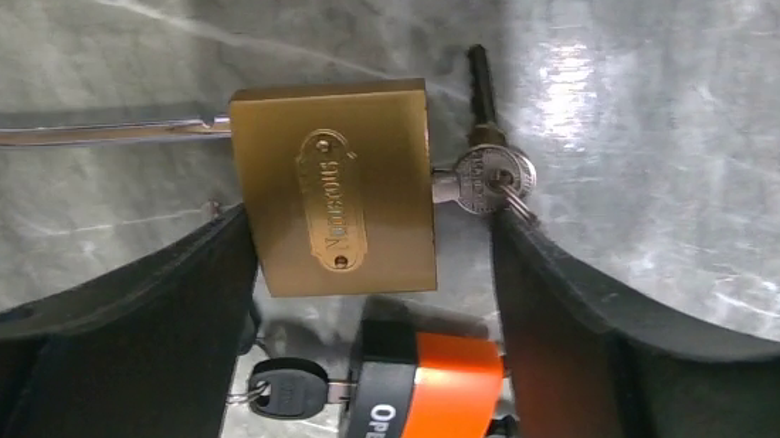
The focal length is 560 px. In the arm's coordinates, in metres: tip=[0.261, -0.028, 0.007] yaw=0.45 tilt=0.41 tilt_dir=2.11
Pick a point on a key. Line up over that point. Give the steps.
Key: at (290, 389)
Where the gripper would land: (377, 221)
Offset right in the picture ≈ -0.025 m
Offset up in the picture ≈ -0.050 m
Picture right, in the arm's axes = (cos(yaw), sin(yaw)) = (cos(0.45), sin(0.45)) = (0.900, 0.435)
Picture up, in the arm's axes = (-sin(yaw), cos(yaw)) = (-0.435, 0.900)
Move = offset right * picture right + offset up * picture up = -0.025 * (0.900, 0.435) + (-0.050) * (-0.435, 0.900) = (-0.001, -0.056) m
New position = tip + move = (0.261, -0.028) + (-0.001, -0.056) = (0.260, -0.084) m
Length of the move = sqrt((-0.001)^2 + (-0.056)^2) = 0.056 m
Lined up to begin with (within 0.02 m)? 0.056 >= 0.02, so no
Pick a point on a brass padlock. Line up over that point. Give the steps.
Brass padlock: at (331, 158)
Where the gripper would land: (377, 221)
Offset right in the picture ≈ -0.010 m
Offset up in the picture ≈ 0.025 m
Picture right, in the arm's axes = (cos(yaw), sin(yaw)) = (cos(0.45), sin(0.45)) = (0.900, 0.435)
Picture up, in the arm's axes = (-sin(yaw), cos(yaw)) = (-0.435, 0.900)
Move = offset right * picture right + offset up * picture up = -0.010 * (0.900, 0.435) + 0.025 * (-0.435, 0.900) = (-0.020, 0.018) m
New position = tip + move = (0.261, -0.028) + (-0.020, 0.018) = (0.241, -0.010) m
Length of the move = sqrt((-0.020)^2 + 0.018^2) = 0.027 m
Lined up to begin with (within 0.02 m)? 0.027 >= 0.02, so no
